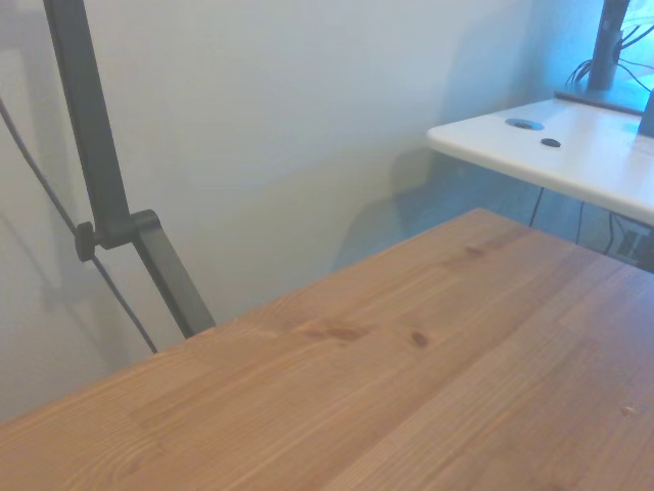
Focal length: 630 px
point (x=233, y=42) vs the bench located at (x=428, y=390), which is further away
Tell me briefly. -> Point (x=233, y=42) sits farther back.
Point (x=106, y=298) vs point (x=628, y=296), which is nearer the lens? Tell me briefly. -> Should be point (x=628, y=296).
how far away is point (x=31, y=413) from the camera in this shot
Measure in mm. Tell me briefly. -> 398 millimetres or so.
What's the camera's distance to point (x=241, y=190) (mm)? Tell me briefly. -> About 867 millimetres.
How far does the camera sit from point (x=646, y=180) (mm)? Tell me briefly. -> About 899 millimetres from the camera.
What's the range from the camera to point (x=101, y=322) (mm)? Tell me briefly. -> Roughly 772 millimetres.
